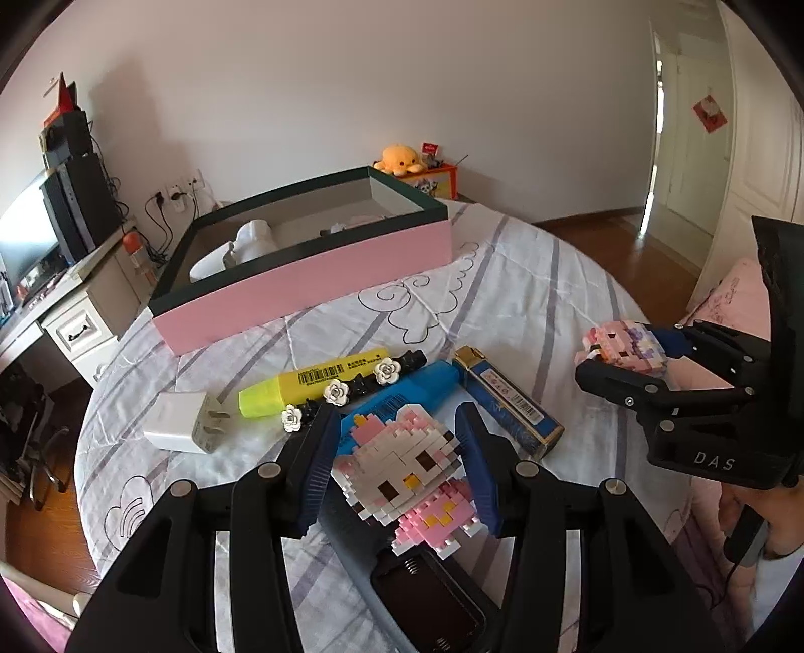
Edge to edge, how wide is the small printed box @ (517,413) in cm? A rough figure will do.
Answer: Roughly 2 centimeters.
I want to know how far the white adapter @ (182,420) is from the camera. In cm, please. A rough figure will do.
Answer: Somewhere near 16 centimeters.
